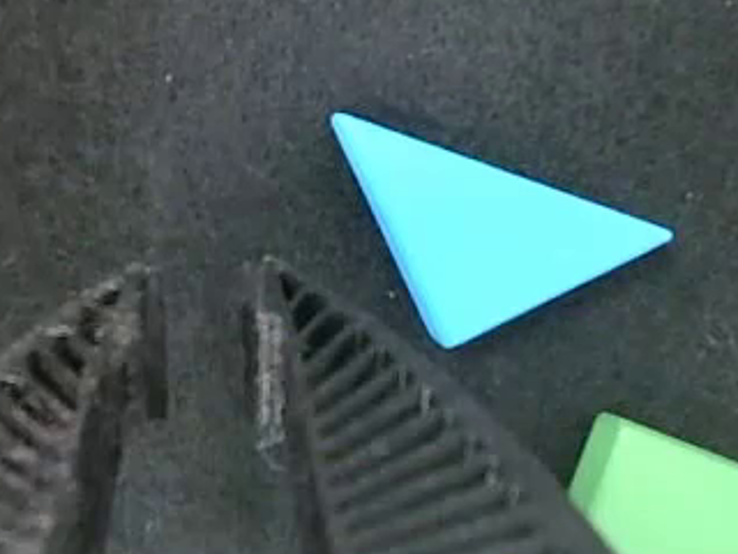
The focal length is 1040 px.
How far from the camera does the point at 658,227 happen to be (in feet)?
0.503

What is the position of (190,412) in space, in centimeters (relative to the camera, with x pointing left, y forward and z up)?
(2.4, 14.5, -1.9)

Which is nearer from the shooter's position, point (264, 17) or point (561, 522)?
point (561, 522)

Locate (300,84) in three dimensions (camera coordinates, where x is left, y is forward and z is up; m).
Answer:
(0.009, 0.141, 0.026)

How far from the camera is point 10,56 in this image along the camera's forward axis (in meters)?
0.133

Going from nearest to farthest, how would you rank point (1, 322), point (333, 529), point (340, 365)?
1. point (333, 529)
2. point (340, 365)
3. point (1, 322)

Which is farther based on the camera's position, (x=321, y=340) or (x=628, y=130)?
(x=628, y=130)

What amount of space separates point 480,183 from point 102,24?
0.179 feet

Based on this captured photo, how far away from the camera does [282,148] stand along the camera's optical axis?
0.465 feet

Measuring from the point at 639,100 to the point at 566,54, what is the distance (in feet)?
0.041

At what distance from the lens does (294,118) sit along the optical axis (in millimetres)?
142

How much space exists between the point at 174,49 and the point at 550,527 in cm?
7.9

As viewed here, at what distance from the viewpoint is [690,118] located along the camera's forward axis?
152 mm

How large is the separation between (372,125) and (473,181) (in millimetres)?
15

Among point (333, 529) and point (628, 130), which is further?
point (628, 130)

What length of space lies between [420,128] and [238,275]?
3.2 cm

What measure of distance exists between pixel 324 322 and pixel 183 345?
32 millimetres

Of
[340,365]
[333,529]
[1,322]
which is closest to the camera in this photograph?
[333,529]

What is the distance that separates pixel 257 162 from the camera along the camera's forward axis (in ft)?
0.464

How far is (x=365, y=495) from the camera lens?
3.79 inches

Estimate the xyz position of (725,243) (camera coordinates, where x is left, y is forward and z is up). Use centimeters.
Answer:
(-5.0, 15.5, 0.5)

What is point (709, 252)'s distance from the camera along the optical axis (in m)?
0.155

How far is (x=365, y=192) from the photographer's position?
0.140 meters
